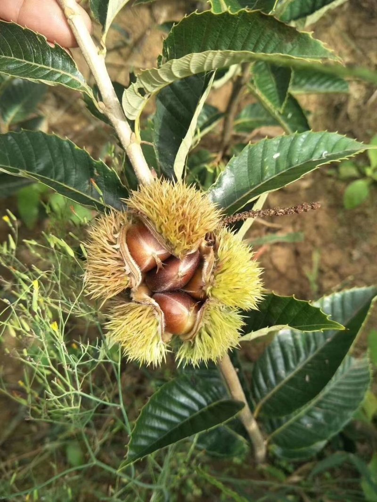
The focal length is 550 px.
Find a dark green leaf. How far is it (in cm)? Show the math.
Location: (223, 50)
Endpoints: (126, 90), (308, 35)
Apparent span = sqrt((308 - 126)**2 + (90 - 35)**2) = 190 px
Real span ~ 8.7 cm
Distance = focal length * real span / apparent span = 550 * 8.7 / 190 = 25.2 cm
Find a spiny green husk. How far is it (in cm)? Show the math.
Location: (176, 214)
Endpoints: (133, 192), (212, 231)
Apparent span = sqrt((212 - 133)**2 + (231 - 192)**2) = 88 px
Real span ~ 4.3 cm
Distance = focal length * real span / apparent span = 550 * 4.3 / 88 = 26.9 cm
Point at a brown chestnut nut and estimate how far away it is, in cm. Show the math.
Location: (173, 273)
Endpoints: (148, 286), (200, 258)
Apparent span = sqrt((200 - 148)**2 + (286 - 258)**2) = 59 px
Real span ~ 2.9 cm
Distance = focal length * real span / apparent span = 550 * 2.9 / 59 = 27.0 cm
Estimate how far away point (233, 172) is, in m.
0.302
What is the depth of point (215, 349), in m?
0.279
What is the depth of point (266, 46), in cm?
24.5
